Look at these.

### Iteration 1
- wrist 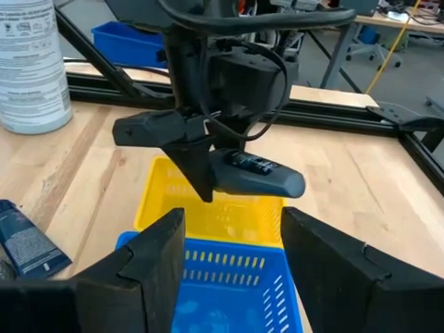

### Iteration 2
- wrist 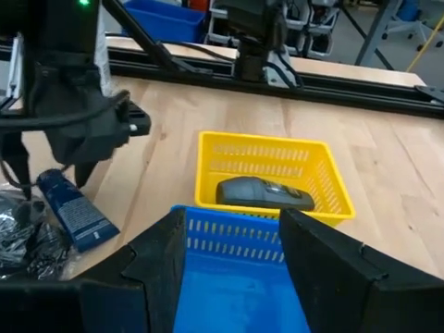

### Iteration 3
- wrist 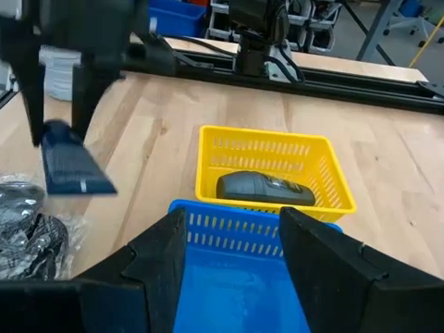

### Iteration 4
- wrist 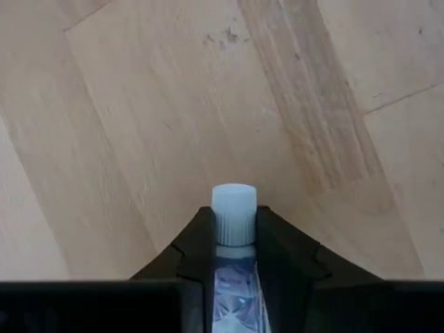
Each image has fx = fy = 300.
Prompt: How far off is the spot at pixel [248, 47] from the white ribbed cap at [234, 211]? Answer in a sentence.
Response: I'd say 56mm.

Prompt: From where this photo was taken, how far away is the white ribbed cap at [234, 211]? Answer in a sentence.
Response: I'd estimate 94mm.

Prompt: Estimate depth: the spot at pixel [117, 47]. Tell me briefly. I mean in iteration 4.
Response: 110mm or so.

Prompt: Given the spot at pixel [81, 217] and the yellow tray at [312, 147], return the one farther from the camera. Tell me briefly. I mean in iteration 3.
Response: Looks like the yellow tray at [312, 147].

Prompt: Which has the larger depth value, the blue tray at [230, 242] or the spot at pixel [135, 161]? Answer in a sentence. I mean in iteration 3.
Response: The spot at pixel [135, 161] lies farther out.

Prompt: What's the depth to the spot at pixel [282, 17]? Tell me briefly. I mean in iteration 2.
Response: Roughly 476mm.

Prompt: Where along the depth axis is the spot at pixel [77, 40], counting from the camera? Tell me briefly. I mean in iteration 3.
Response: Around 176mm.

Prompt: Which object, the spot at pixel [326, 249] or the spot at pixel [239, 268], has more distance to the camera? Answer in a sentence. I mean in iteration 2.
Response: I think the spot at pixel [239, 268].

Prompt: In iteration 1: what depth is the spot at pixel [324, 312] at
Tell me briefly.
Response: Roughly 77mm.

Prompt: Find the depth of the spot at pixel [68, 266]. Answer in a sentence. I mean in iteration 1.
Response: I'd say 288mm.

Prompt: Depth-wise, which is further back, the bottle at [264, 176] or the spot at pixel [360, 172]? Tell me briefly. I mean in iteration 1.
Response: Probably the spot at pixel [360, 172].

